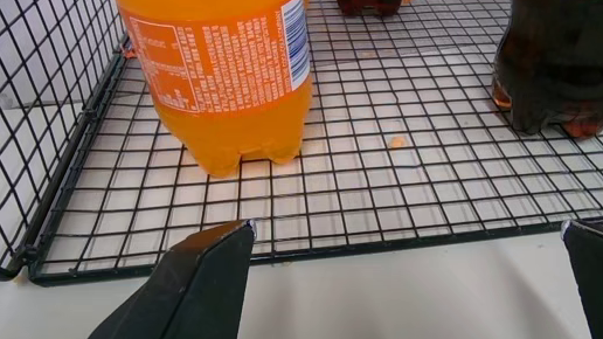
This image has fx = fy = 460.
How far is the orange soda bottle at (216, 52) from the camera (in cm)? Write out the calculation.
Real size ≈ 6.1 cm
Edges: (135, 55), (308, 49)
Apparent size = √((308 − 135)² + (55 − 49)²) = 173 px
Depth = focal length × real size / apparent size = 460 × 6.1 / 173 = 16.2 cm
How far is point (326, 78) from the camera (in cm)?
25.9
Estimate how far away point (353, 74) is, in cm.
26.4
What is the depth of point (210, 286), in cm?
7.8
